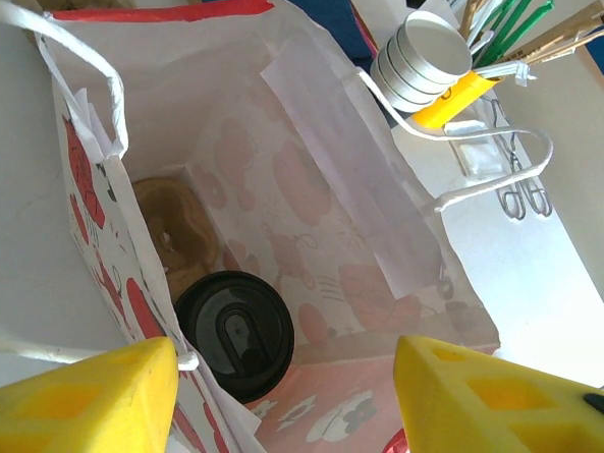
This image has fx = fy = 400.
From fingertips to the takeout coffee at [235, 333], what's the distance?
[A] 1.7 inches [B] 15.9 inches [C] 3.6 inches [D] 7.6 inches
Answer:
D
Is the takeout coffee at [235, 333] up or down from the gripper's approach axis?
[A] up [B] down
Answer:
B
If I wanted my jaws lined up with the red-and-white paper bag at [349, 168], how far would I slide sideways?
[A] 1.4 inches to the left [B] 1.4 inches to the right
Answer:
B
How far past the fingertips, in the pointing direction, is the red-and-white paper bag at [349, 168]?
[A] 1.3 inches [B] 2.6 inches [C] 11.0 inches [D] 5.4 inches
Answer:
D
